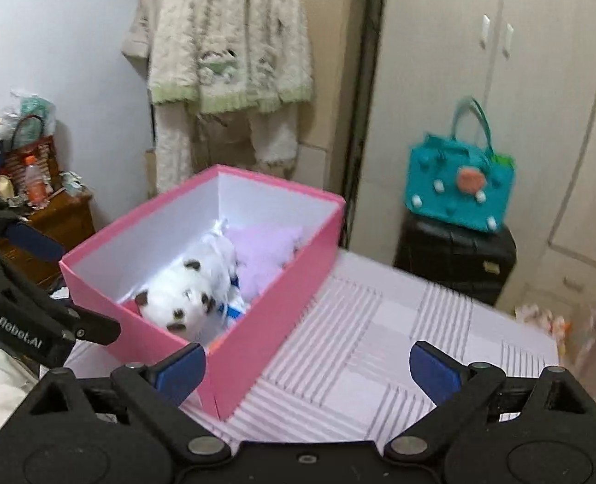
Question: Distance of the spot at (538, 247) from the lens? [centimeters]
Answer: Around 97.2 centimeters.

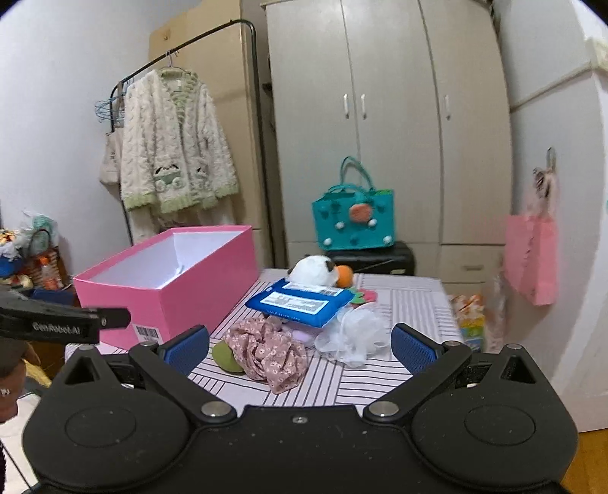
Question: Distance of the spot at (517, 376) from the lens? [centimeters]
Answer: Around 6.5 centimeters.

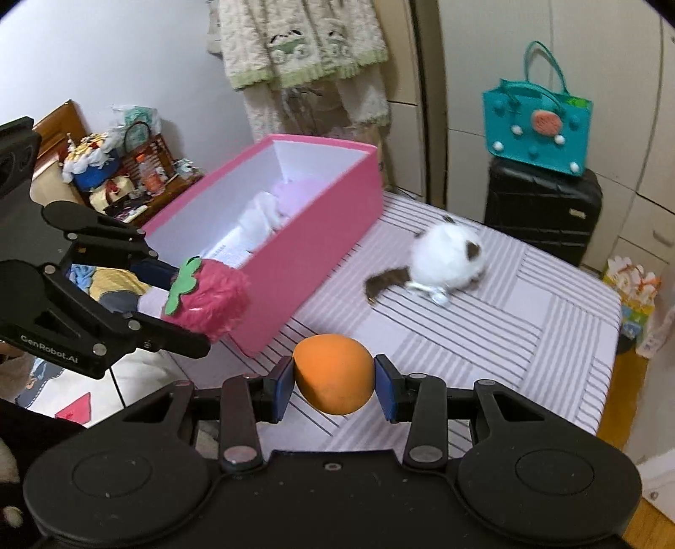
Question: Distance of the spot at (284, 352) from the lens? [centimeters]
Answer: Around 33.7 centimeters.

